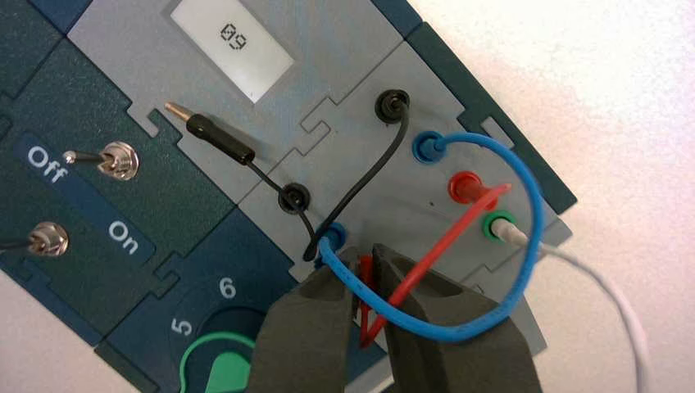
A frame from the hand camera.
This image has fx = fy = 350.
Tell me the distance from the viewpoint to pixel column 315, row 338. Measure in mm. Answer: 71 millimetres
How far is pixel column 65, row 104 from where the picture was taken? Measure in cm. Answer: 14.9 centimetres
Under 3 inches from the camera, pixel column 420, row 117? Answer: no
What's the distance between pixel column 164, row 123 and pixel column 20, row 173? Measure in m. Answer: 0.072 metres
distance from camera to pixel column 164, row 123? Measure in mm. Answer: 149 millimetres
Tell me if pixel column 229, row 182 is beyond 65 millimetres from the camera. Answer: yes
